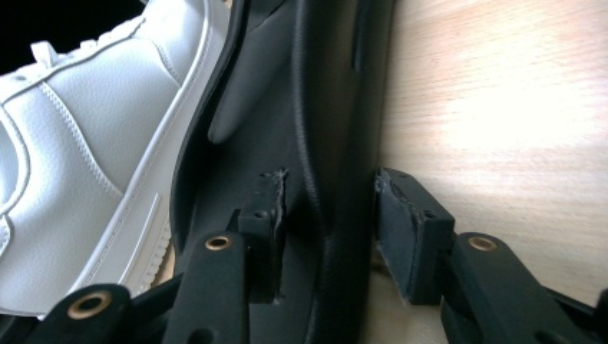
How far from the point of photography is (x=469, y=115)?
107mm

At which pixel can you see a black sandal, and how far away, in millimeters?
(316,108), 86 millimeters

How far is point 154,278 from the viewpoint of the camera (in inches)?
7.21

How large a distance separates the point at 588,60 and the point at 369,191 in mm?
74

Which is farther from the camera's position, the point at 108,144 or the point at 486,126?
the point at 108,144

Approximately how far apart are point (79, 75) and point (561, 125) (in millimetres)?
222

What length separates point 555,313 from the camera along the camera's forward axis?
0.048 metres

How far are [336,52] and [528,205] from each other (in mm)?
70

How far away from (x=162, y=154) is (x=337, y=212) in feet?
0.483

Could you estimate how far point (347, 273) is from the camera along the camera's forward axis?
0.275 ft

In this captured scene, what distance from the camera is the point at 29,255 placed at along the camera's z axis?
14.7cm

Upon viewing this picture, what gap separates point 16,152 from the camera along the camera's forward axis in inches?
5.82

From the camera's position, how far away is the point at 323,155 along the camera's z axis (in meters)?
0.086

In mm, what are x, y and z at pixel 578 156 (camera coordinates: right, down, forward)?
(74, -4, 83)

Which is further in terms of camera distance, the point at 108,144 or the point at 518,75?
the point at 108,144

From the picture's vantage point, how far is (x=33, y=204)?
14.8 cm

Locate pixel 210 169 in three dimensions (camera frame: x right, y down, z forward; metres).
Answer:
(-0.053, -0.001, 0.177)

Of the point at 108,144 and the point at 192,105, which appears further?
the point at 192,105
